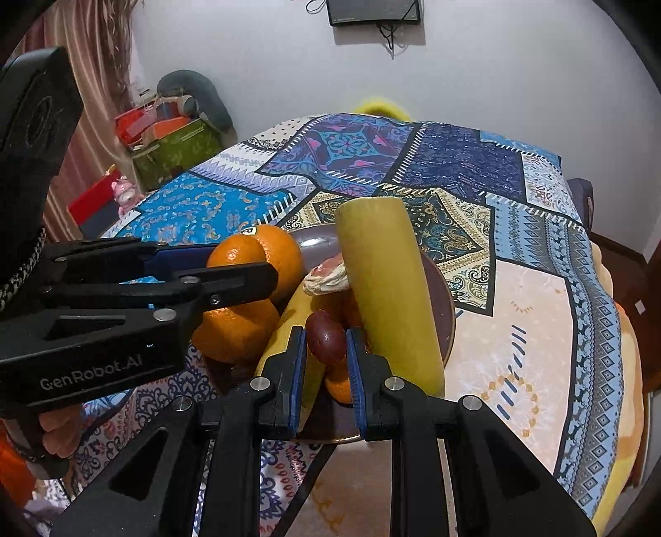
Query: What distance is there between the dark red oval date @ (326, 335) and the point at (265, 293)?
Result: 3.7 centimeters.
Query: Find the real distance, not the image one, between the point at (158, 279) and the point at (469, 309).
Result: 22.6 centimeters.
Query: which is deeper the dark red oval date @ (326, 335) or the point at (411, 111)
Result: The point at (411, 111).
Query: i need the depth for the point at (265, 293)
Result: 12.6 centimeters.
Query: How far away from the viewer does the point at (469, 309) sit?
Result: 18.8 centimeters.
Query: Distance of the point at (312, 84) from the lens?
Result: 102.4 centimeters.
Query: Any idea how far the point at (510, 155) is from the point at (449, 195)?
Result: 19.2 centimeters.
